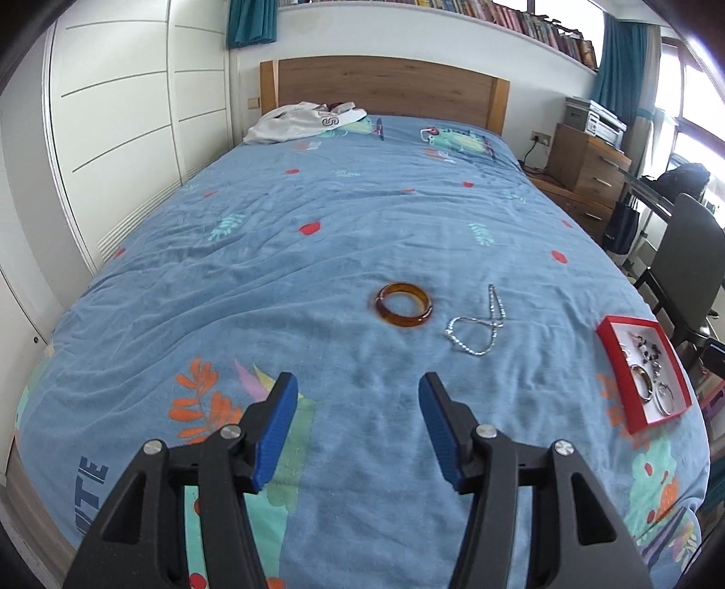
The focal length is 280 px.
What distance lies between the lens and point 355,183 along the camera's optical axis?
2.264 feet

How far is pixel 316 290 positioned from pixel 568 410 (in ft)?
1.222

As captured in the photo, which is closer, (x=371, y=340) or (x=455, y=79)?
(x=371, y=340)

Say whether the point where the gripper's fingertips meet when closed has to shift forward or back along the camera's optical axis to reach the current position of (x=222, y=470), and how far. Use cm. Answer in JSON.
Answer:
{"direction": "back", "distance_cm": 7.2}

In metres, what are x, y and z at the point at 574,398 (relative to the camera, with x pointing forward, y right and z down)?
(0.263, 0.277, 0.119)

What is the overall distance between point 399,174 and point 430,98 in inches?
42.07

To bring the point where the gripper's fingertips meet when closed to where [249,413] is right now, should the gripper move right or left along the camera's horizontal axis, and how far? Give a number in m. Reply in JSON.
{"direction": "left", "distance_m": 0.038}

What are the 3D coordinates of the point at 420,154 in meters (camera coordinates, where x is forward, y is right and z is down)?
(0.986, 0.249, -0.606)

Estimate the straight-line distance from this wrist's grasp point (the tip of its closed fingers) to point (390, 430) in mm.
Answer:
157

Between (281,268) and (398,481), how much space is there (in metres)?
0.327

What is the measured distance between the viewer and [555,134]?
1335mm

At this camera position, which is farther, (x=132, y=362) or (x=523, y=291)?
(x=523, y=291)

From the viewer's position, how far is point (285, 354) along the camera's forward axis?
31.0 centimetres

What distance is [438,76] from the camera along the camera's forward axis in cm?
121.4

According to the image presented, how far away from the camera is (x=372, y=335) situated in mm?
331

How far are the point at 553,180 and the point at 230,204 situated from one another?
6.355 feet

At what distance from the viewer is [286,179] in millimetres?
709

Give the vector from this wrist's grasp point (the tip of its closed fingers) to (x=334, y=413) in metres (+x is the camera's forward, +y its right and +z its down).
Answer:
(0.135, -0.025, 0.075)

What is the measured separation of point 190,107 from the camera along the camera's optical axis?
3.316 feet

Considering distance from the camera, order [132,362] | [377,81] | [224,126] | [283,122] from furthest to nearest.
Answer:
[224,126], [377,81], [283,122], [132,362]

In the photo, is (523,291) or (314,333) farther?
(523,291)

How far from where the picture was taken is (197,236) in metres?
0.493

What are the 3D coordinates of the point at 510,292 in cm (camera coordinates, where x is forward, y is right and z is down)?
(40.3, 24.6, -2.1)

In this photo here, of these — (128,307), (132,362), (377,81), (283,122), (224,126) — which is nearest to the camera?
(132,362)

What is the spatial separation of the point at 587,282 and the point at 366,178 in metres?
0.620

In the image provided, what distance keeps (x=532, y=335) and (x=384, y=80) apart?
1681 mm

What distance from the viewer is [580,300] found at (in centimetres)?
40.3
